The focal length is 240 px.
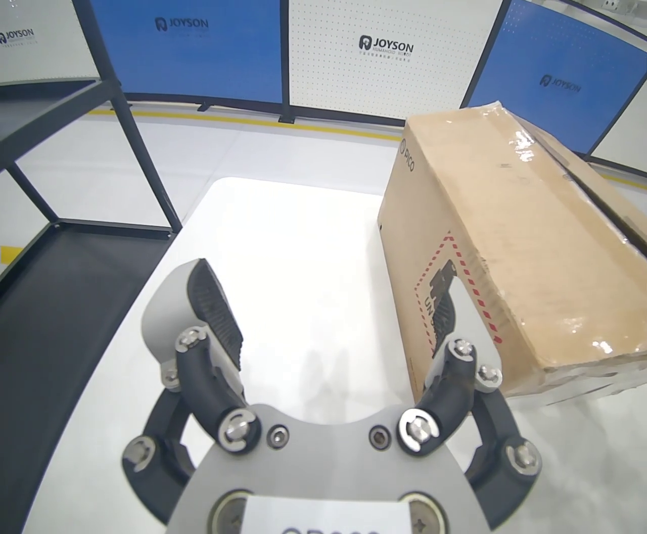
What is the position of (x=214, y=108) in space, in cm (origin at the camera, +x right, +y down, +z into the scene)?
(-105.0, -143.7, 212.7)

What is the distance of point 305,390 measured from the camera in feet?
0.798

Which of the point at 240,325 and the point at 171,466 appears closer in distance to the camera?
the point at 171,466

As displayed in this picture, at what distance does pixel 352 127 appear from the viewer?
2176 mm

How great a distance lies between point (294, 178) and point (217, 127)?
37.90 inches

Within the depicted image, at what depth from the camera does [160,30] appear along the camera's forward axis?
1.624 metres

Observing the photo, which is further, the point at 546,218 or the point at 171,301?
the point at 546,218

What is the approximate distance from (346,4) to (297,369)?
231.7 centimetres

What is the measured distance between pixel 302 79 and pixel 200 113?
94.7 centimetres

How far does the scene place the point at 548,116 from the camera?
2005 mm

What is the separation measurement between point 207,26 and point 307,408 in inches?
98.47

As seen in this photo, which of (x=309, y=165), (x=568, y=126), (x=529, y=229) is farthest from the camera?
(x=568, y=126)

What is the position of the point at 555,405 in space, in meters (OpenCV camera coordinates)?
(0.254, 0.156, 0.251)

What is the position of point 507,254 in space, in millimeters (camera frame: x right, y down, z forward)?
(115, -8, 154)

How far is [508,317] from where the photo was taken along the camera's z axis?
13.2 cm

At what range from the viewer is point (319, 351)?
0.885 ft

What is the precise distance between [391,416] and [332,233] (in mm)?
343

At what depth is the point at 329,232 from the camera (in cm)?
39.2

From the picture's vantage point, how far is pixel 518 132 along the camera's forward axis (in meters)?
0.245

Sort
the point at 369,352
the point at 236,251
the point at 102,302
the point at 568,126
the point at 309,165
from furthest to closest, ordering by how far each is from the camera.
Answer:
the point at 568,126, the point at 309,165, the point at 102,302, the point at 236,251, the point at 369,352

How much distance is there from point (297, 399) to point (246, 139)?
203.9 cm

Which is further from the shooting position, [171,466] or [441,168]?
[441,168]

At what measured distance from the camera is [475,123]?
0.870ft
